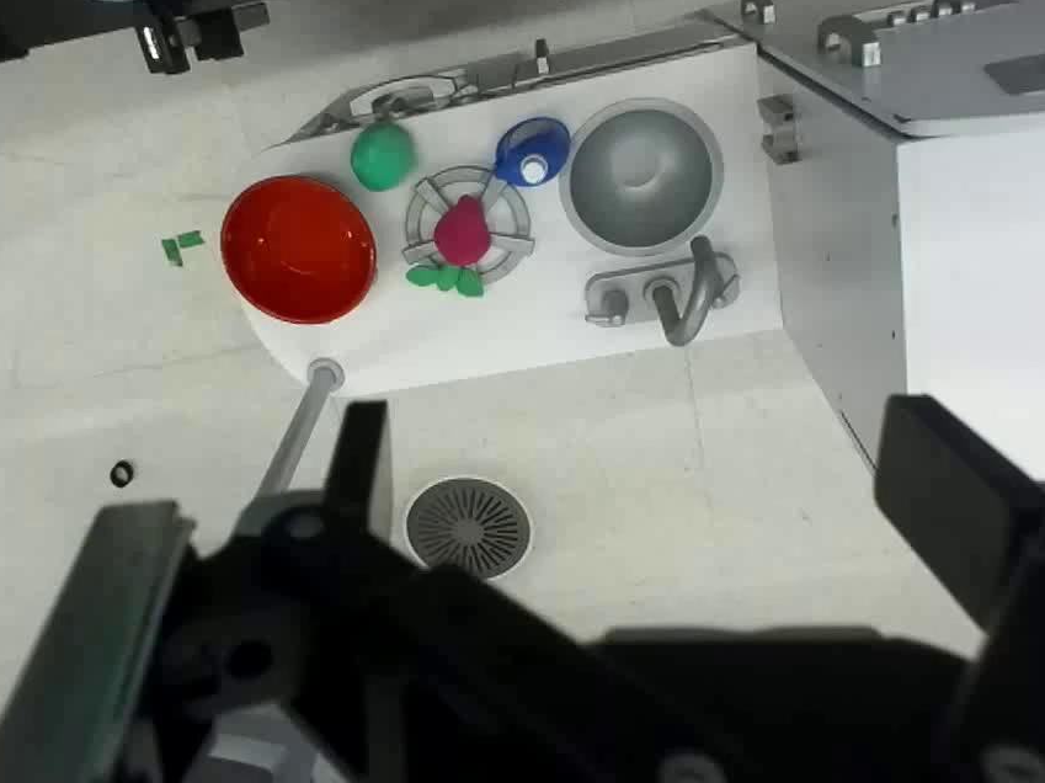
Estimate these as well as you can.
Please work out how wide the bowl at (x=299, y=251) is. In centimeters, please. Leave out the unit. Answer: 15.7
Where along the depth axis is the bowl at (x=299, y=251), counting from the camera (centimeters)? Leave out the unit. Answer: 95.8
